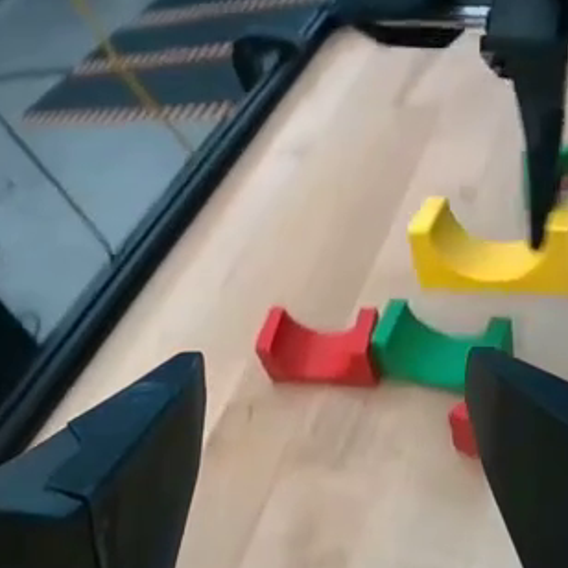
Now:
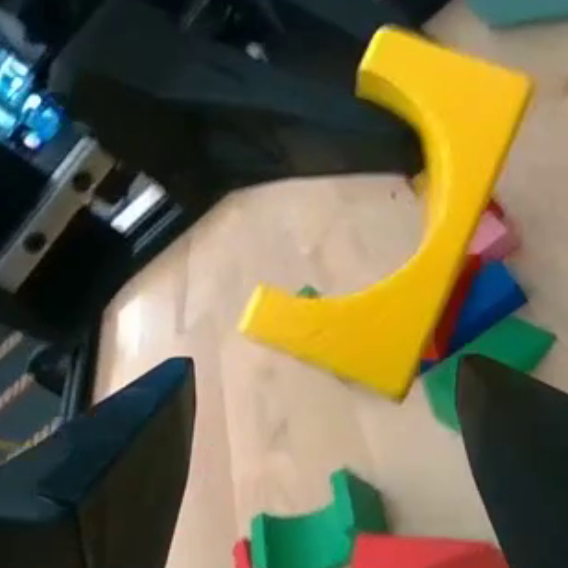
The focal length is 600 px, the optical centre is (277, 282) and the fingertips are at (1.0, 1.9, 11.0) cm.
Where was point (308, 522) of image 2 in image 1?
[438, 339]
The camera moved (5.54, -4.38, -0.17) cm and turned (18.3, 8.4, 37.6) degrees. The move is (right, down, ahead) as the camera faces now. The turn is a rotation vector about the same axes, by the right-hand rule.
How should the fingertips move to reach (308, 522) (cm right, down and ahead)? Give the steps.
Same point in image 1: (438, 339)
Lens distortion: small
Corrected for the turn = (438, 339) rotated by (-18.3, -8.4, -37.6) degrees = (421, 437)
Disparity in x = 421 - 308 = 113 px
Pixels from centre = 421 - 277 = 144 px
Depth = (focal length * move right - pixels from centre * move ahead) / disparity = (600 * 5.54 - 144 * (-0.17)) / 113 = (3324 - (-24.48)) / 113 = 3348.48 / 113 = 29.6 cm
Right of the camera = (x - centre x) * depth / focal length = (308 - 277) * 29.6 / 600 = 1.5 cm
Down from the camera = (y - centre y) * depth / focal length = (522 - 282) * 29.6 / 600 = 11.8 cm
From the fingertips = (right, down, depth) - fingertips = (1.5, 11.8, 29.6) - (1.0, 1.9, 11.0) = (0.5, 9.9, 18.6) cm
Would closing now pinch that exact spot? no
